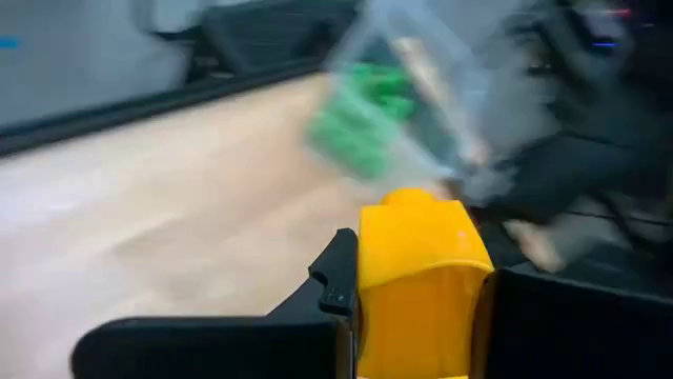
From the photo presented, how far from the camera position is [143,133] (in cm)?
36.6

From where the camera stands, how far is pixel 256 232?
15.58 inches

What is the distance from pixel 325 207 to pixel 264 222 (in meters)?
0.09

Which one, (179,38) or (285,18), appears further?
(179,38)

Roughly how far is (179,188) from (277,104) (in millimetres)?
186

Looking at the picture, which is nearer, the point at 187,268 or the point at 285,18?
the point at 187,268

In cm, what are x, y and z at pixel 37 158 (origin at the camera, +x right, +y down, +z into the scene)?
(-27.5, -3.1, 30.7)

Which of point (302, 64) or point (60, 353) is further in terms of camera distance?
point (302, 64)

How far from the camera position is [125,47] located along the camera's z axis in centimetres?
126.1

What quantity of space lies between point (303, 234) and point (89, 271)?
0.720ft

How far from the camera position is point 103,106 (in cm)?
33.9

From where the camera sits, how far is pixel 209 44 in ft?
2.70

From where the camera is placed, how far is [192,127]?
0.40 meters

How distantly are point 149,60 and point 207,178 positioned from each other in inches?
46.52

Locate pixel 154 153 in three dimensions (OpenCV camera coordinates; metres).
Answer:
(-0.199, -0.043, 0.365)

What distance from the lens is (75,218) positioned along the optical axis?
0.31 meters

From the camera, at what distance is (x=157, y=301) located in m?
0.32

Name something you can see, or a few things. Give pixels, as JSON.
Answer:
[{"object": "yellow block", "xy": [423, 253]}]
